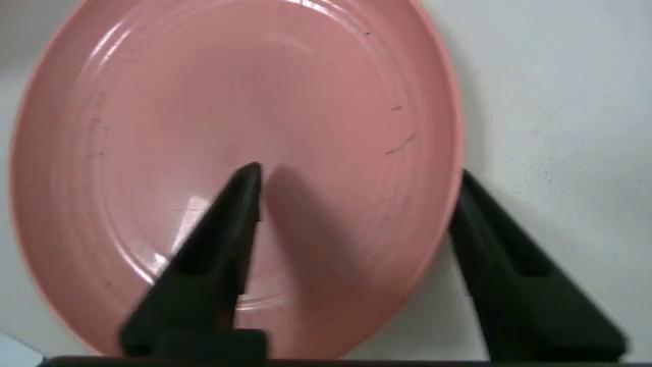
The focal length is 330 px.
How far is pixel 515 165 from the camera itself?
13.6 cm

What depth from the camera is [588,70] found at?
0.137m

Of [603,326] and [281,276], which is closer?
[603,326]

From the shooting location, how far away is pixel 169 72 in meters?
0.154

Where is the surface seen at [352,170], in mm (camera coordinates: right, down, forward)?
(12, -5, 139)

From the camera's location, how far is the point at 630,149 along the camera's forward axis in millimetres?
130

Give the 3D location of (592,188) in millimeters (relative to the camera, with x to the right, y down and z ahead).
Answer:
(105, 2, 130)

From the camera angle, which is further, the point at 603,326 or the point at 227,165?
the point at 227,165

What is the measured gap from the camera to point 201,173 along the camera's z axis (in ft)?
0.491

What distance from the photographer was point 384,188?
0.135 meters

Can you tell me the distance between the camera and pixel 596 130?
13.3 centimetres

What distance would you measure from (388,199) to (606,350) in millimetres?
80

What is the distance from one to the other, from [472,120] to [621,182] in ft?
0.197

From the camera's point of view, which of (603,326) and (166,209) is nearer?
(603,326)

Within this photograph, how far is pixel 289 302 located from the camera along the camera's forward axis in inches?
5.40

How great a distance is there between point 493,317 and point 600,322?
0.023m

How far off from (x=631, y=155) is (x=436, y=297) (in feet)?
0.308

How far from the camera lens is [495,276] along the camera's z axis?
86 mm

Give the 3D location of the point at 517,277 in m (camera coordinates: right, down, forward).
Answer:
(0.046, 0.023, 0.080)

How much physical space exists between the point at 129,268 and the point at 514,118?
174 mm

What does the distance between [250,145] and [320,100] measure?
37 mm
